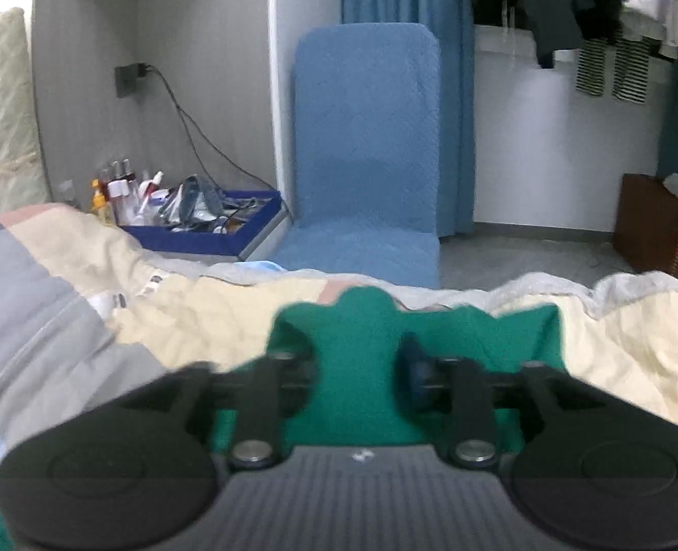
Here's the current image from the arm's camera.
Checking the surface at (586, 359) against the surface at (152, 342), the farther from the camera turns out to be the surface at (152, 342).
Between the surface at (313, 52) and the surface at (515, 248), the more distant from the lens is the surface at (515, 248).
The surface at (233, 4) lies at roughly 805 mm from the camera.
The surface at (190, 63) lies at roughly 893 mm from the camera.
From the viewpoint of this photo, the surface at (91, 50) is 744 mm away.
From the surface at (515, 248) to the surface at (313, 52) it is 1351 mm.
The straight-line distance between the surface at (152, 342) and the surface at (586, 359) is 362 mm.
